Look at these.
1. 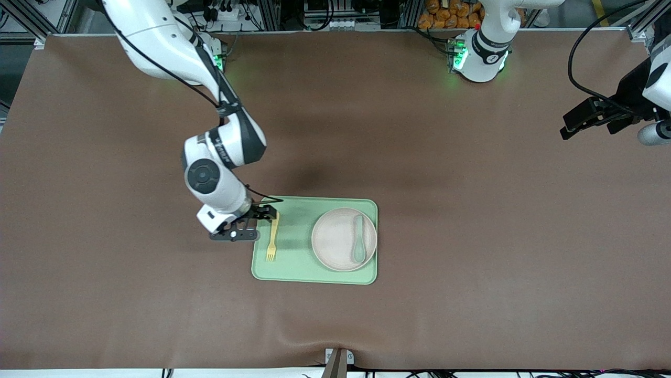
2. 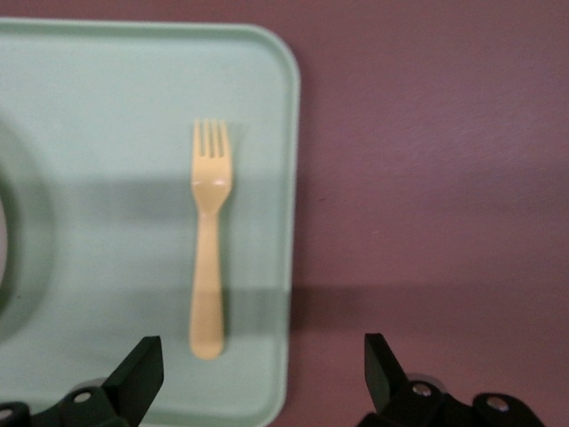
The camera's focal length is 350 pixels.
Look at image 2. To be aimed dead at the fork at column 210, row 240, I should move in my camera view up.
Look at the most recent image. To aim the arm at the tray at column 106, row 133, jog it 106 millimeters to the left and 105 millimeters up.
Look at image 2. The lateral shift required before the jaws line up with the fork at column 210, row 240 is 38 millimeters to the left.
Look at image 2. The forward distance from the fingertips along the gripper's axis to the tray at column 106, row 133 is 72 millimeters.
